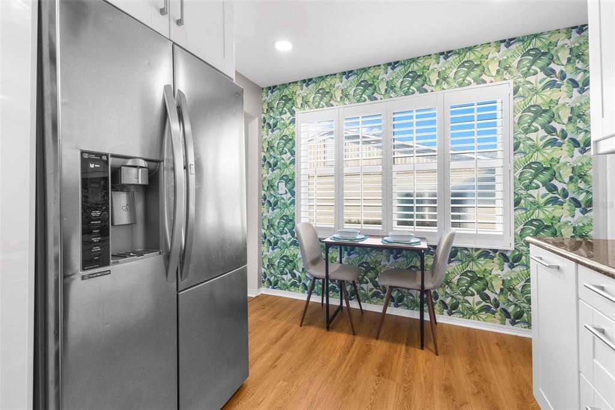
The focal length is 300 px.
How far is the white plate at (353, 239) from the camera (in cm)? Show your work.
Endpoints: (329, 237), (366, 238)
True size ≈ 35.3 cm
Size in pixels = √((366 − 329)² + (238 − 237)²) = 37 px
Depth = focal length × true size ÷ size in pixels = 300 × 35.3 ÷ 37 = 286.2 cm
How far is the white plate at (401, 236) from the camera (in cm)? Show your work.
Endpoints: (388, 235), (414, 237)
True size ≈ 22.6 cm
Size in pixels = √((414 − 388)² + (237 − 235)²) = 26 px
Depth = focal length × true size ÷ size in pixels = 300 × 22.6 ÷ 26 = 260.8 cm
